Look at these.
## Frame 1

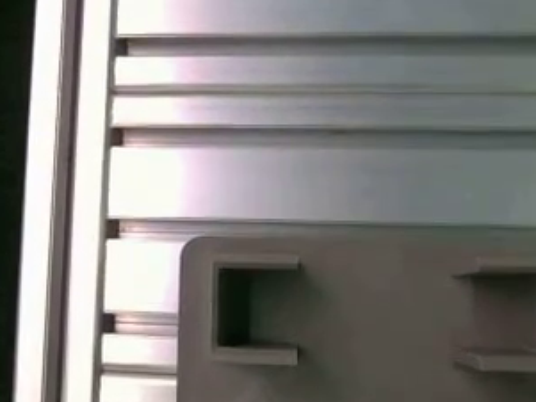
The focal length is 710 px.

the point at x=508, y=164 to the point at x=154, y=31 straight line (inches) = 6.2
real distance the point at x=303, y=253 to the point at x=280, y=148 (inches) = 1.8
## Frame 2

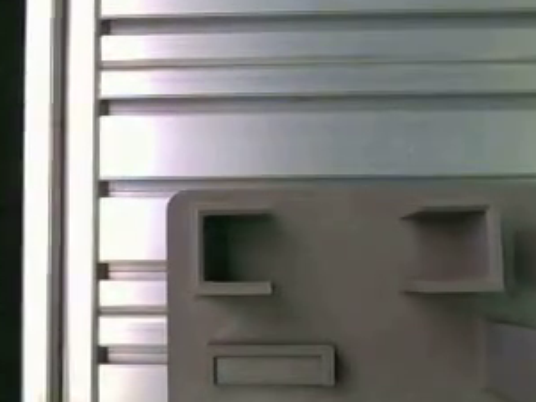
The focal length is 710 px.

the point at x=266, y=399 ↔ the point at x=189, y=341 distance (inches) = 1.7
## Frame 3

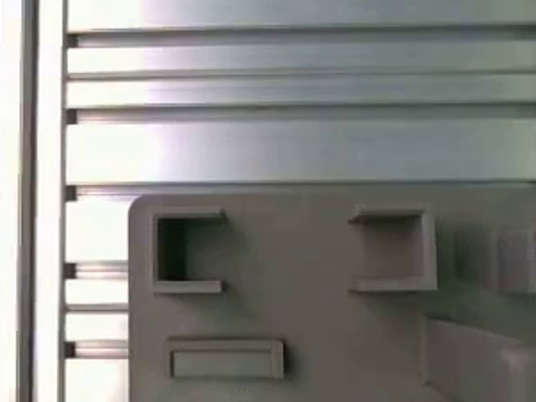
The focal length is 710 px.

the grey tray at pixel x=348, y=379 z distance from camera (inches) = 13.4
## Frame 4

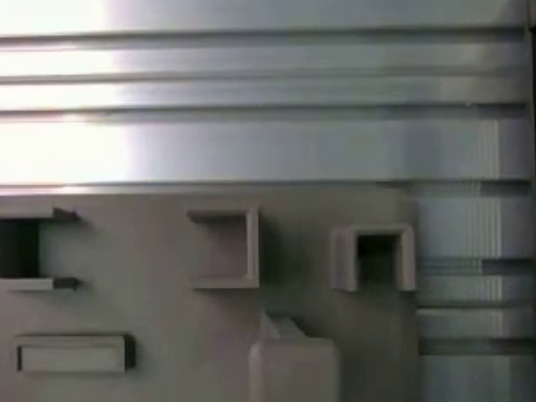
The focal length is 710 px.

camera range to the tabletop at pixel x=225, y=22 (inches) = 14.5
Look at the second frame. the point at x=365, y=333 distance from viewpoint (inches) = 12.8
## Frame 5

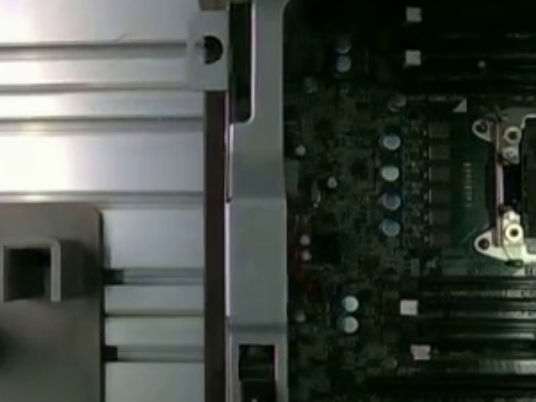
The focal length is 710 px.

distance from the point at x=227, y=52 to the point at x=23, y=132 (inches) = 7.5
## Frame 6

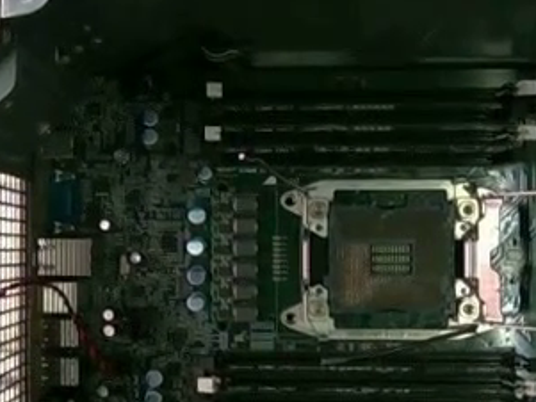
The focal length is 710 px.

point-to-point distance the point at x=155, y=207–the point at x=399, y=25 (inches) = 5.5
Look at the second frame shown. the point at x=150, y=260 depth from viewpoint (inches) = 13.1
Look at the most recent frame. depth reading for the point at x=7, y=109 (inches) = 8.8
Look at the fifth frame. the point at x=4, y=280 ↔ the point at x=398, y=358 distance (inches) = 7.4
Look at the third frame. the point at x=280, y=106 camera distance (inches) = 14.2
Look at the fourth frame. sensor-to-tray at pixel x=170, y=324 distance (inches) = 13.7
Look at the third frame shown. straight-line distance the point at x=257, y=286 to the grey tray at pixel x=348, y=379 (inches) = 2.4
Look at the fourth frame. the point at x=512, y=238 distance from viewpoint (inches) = 14.3
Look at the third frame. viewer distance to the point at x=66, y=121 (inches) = 14.1
